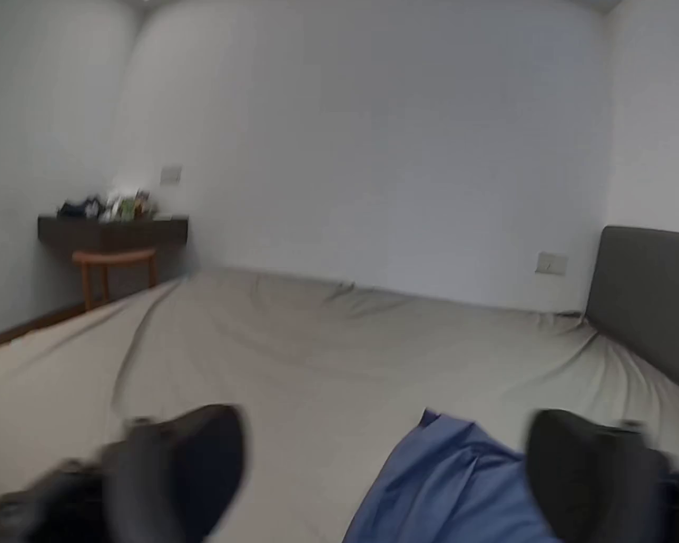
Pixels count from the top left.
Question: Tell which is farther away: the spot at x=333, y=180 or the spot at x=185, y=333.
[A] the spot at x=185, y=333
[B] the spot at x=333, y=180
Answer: [B] the spot at x=333, y=180

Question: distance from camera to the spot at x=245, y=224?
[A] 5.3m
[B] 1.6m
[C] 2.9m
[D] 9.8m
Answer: [B] 1.6m

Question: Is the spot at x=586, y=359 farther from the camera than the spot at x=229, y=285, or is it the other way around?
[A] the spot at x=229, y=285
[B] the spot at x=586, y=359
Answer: [A] the spot at x=229, y=285

